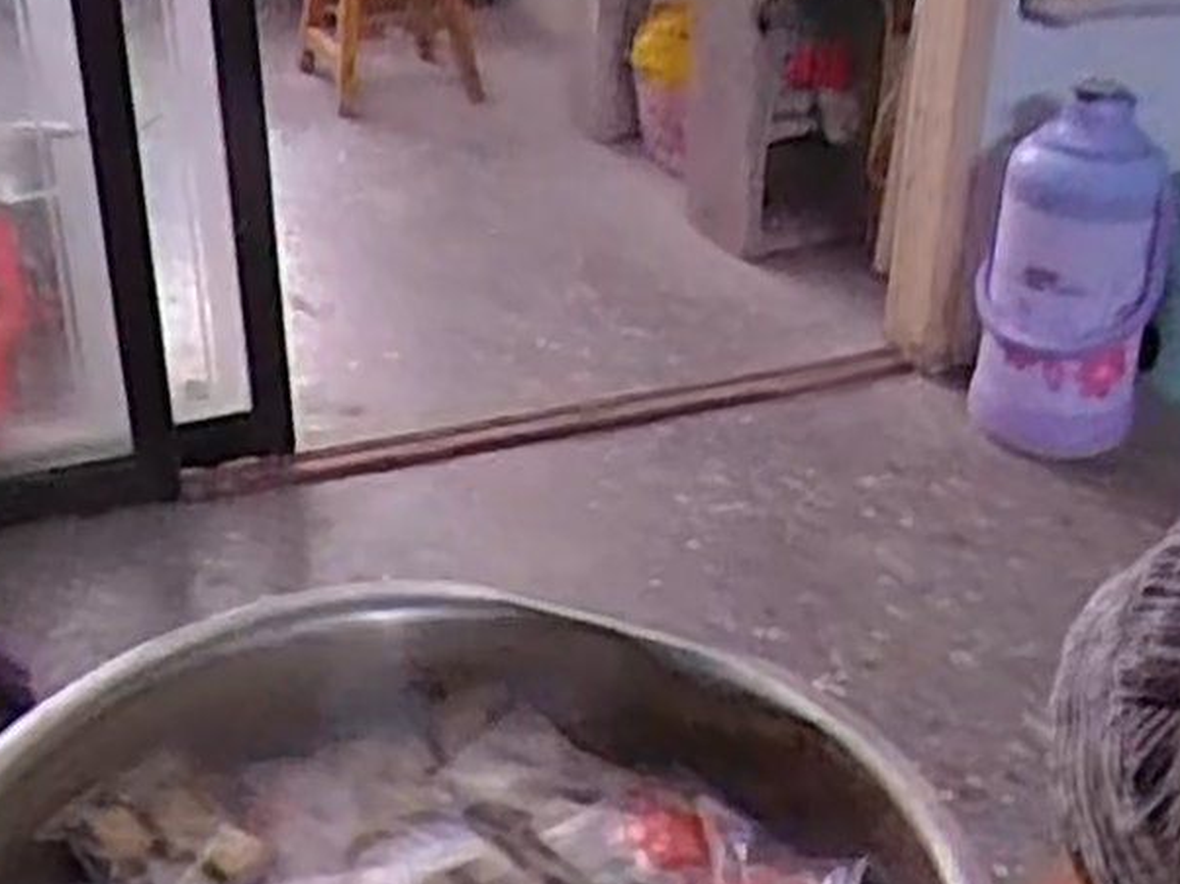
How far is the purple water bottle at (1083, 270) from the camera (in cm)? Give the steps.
Opposite edges: (1116, 82), (1028, 456)
True span ≈ 37.3 cm
Apparent span = √((1116 - 1028)² + (456 - 82)²) = 384 px
Focal length ≈ 1580 px
Depth = focal length × true span / apparent span = 1580 × 37.3 / 384 = 153.5 cm
